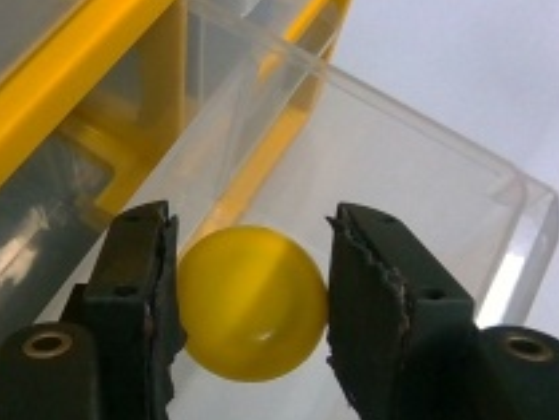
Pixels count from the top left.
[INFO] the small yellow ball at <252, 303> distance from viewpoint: 8.9 centimetres.
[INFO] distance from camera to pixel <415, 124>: 13.5 centimetres.
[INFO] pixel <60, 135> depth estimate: 20.6 centimetres.
